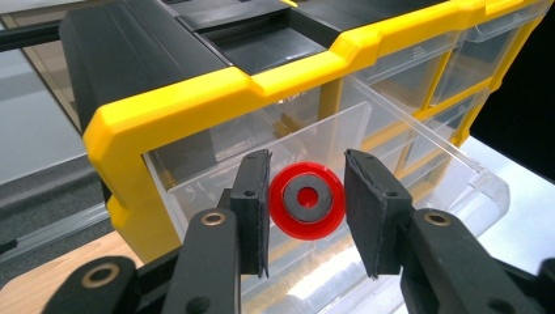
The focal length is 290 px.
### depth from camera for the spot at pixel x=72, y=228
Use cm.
114.7 centimetres

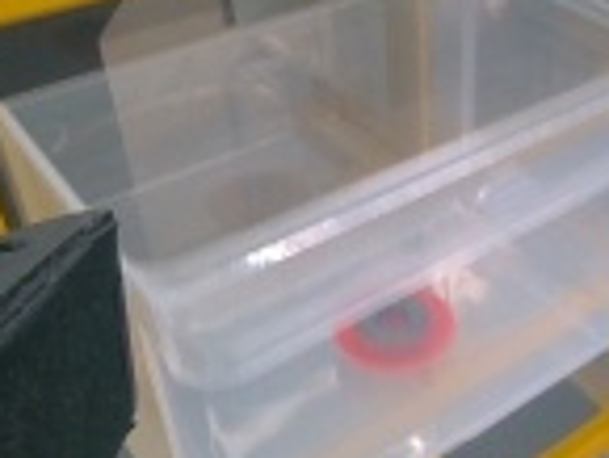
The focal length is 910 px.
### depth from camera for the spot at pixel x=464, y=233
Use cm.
14.4 centimetres

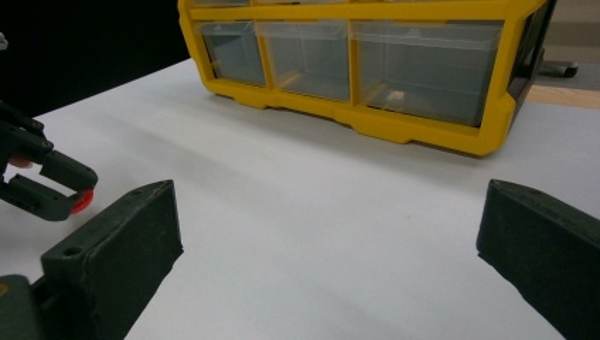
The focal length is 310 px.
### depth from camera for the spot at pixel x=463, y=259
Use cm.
18.0 centimetres

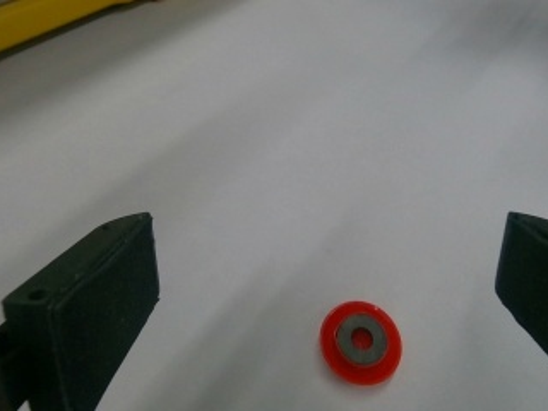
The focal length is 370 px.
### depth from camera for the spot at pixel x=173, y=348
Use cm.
13.3 centimetres

